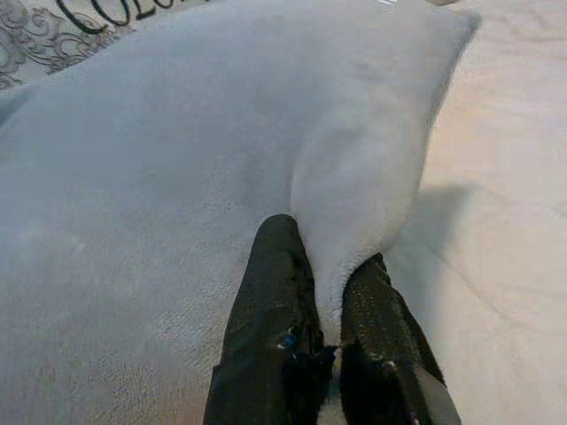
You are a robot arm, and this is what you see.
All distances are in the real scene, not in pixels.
distance between pixel column 266, row 214 and pixel column 19, row 53 = 38.4 cm.
distance pixel column 120, row 236 to pixel column 243, row 70 = 7.5 cm.
direct distance pixel column 40, row 50–pixel column 133, row 237 = 36.8 cm.
estimated depth of pixel column 133, row 237 = 11.2 cm.
pixel column 243, row 70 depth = 13.8 cm.
